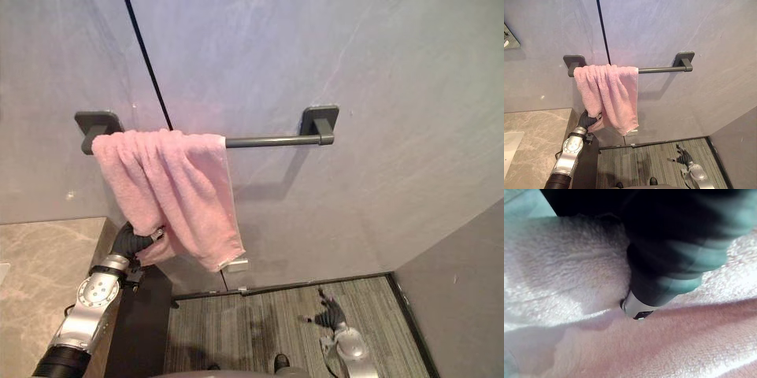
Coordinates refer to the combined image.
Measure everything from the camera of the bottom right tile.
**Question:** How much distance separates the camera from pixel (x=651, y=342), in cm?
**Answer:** 11.3

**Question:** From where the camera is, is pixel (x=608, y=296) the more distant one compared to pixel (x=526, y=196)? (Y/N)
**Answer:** N.

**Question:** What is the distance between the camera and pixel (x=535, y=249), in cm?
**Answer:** 7.5

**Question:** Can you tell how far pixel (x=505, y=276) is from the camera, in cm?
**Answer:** 7.5

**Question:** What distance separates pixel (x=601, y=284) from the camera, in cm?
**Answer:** 8.5

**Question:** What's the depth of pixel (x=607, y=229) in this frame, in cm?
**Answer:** 7.4

